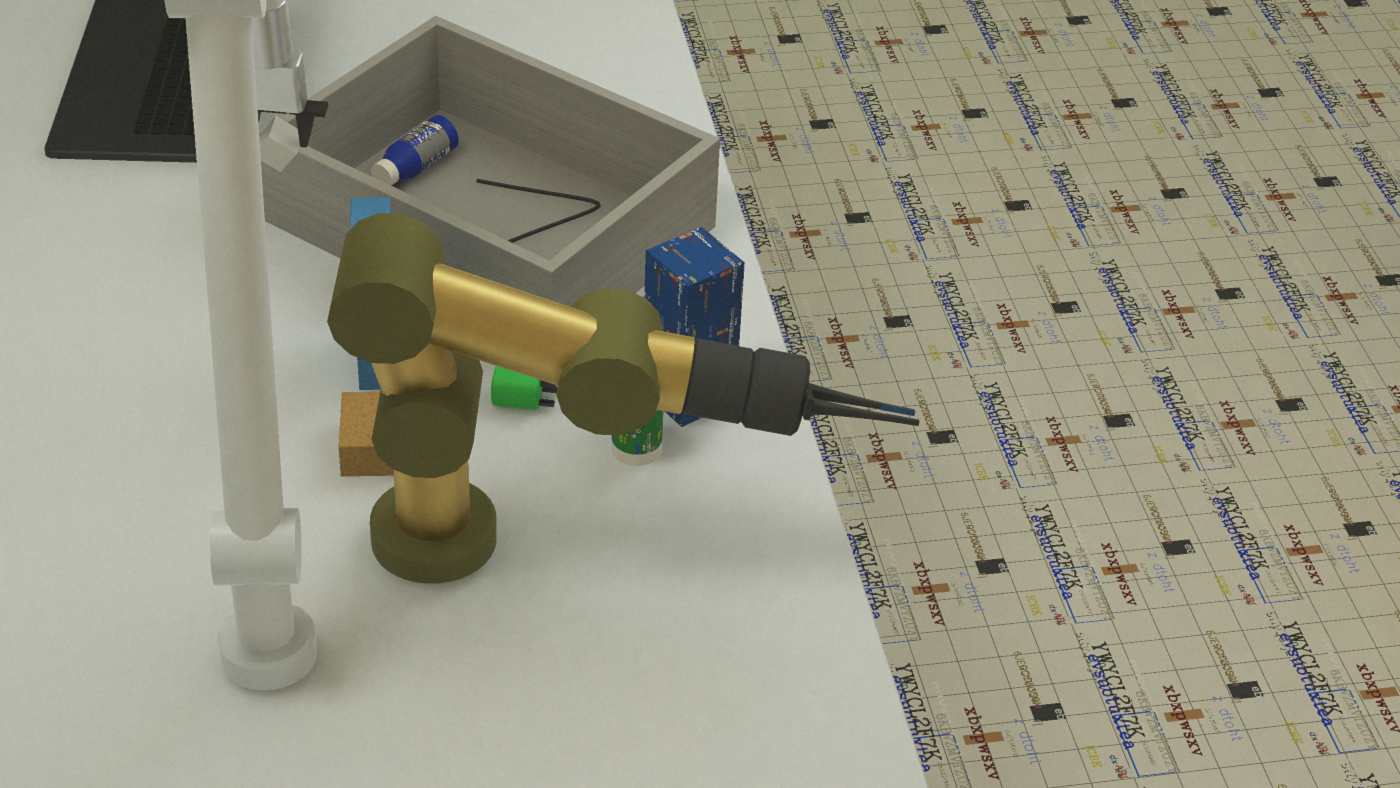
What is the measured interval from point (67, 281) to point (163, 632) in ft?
1.781

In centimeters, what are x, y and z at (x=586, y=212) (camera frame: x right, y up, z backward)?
(-12.7, 20.3, -271.2)

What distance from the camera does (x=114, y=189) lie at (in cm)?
272.0

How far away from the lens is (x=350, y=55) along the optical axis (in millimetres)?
2946

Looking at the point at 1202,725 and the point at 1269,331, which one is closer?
the point at 1202,725

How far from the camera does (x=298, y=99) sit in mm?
2300

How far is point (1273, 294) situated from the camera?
3.897 m

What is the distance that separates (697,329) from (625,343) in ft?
0.838

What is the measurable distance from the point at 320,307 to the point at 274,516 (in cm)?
54.5

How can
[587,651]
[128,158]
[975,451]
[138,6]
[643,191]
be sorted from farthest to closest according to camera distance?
[975,451], [138,6], [128,158], [643,191], [587,651]

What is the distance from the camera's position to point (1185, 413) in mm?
3665

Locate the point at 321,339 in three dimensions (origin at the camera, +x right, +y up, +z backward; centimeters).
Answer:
(-39.6, 5.7, -253.6)

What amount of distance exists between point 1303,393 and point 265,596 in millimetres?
2074

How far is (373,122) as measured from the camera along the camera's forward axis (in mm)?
2759

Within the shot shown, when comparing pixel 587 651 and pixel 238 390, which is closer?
pixel 238 390

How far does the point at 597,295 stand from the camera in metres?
2.184

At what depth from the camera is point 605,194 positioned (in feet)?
9.008

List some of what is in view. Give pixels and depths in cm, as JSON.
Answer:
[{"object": "block", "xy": [278, 143], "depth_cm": 234.0}]
